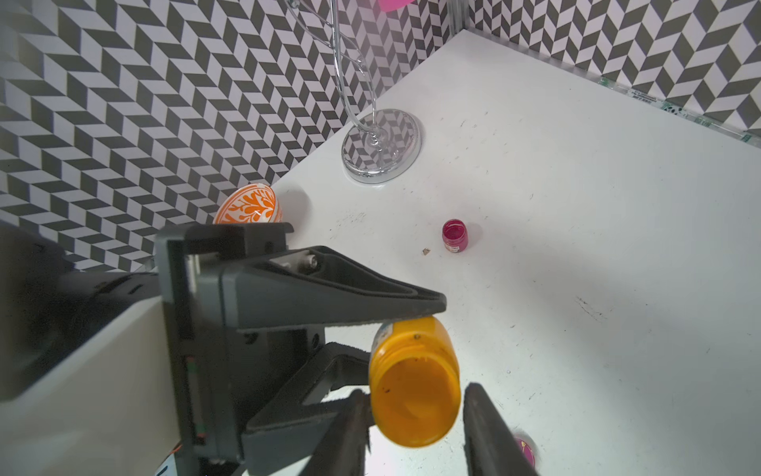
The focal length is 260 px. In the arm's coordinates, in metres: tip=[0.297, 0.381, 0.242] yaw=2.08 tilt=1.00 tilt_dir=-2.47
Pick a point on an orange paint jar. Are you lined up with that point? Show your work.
Orange paint jar: pixel (412, 336)
Spot straight below the gripper: (414, 402)
Gap right in the picture ≈ 0.002 m
Gap up in the picture ≈ 0.018 m
Picture right, in the arm's axes = (cos(yaw), sin(yaw)) = (cos(2.08), sin(2.08)) = (-0.487, 0.873)
Picture up, in the arm's axes = (-sin(yaw), cos(yaw)) = (-0.873, -0.487)
Move = gap right × picture right + gap up × picture up = 0.002 × (-0.487, 0.873) + 0.018 × (-0.873, -0.487) = (-0.017, -0.007) m
Goal = tip + move = (0.297, 0.381) + (-0.017, -0.007) = (0.280, 0.374) m
Length of the move = √((-0.017)² + (-0.007)²) = 0.018 m
Lined up (within 0.02 m)? 0.018 < 0.02, so yes
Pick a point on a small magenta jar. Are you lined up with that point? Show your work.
Small magenta jar: pixel (454, 236)
Spot straight below the gripper: (414, 402)
Gap right in the picture ≈ 0.018 m
Gap up in the picture ≈ 0.188 m
Picture right, in the arm's axes = (cos(yaw), sin(yaw)) = (cos(2.08), sin(2.08)) = (-0.487, 0.873)
Picture up, in the arm's axes = (-sin(yaw), cos(yaw)) = (-0.873, -0.487)
Move = gap right × picture right + gap up × picture up = 0.018 × (-0.487, 0.873) + 0.188 × (-0.873, -0.487) = (-0.173, -0.076) m
Goal = tip + move = (0.297, 0.381) + (-0.173, -0.076) = (0.124, 0.305) m
Length of the move = √((-0.173)² + (-0.076)²) = 0.189 m
Lined up (within 0.02 m)? 0.189 ≥ 0.02, so no
